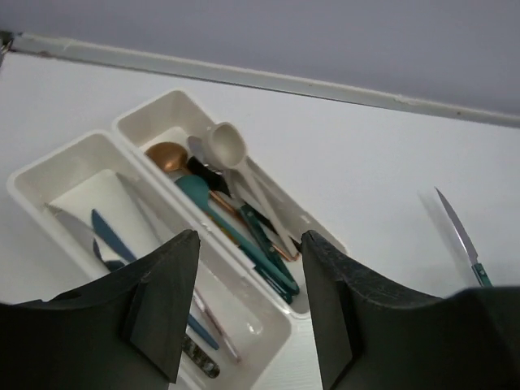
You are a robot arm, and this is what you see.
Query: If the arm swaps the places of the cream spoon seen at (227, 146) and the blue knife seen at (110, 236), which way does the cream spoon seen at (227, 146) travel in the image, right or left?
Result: left
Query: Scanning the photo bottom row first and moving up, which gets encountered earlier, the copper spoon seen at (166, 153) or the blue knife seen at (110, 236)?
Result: the blue knife
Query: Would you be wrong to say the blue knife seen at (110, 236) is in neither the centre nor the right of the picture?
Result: no
